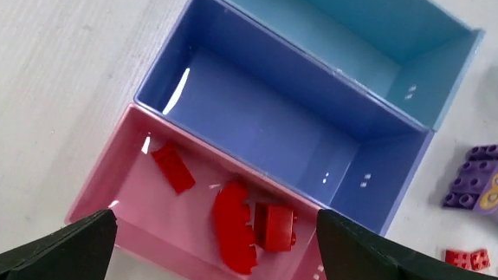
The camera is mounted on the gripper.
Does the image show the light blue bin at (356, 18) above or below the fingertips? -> above
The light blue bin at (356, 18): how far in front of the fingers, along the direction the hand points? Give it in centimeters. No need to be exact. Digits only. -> 17
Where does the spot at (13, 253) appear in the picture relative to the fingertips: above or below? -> below
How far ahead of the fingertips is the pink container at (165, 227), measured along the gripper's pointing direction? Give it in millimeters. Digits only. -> 49
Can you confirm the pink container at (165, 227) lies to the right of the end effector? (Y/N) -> N
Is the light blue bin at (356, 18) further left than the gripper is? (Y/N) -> N
